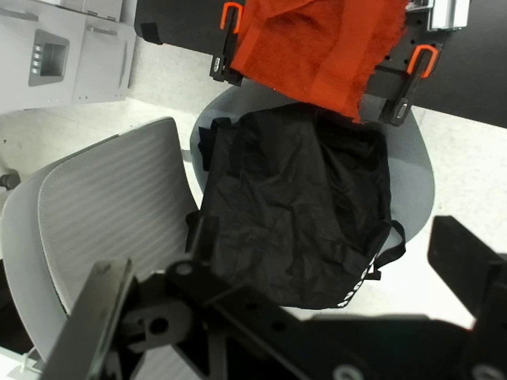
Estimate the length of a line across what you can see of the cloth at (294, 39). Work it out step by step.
True size: about 20.3 cm
Edge pixels: (241, 27), (382, 60)
Apparent size = sqrt((382 - 241)^2 + (60 - 27)^2) = 145 px
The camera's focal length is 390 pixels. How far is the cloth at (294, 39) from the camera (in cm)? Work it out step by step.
Distance from the camera = focal length * true size / apparent size = 390 * 20.3 / 145 = 54.6 cm
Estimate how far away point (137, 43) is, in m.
1.39
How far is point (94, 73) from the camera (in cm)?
117.4
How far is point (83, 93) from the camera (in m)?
1.15
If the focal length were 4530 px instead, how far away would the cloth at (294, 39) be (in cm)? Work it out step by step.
Distance from the camera = focal length * true size / apparent size = 4530 * 20.3 / 145 = 634.2 cm
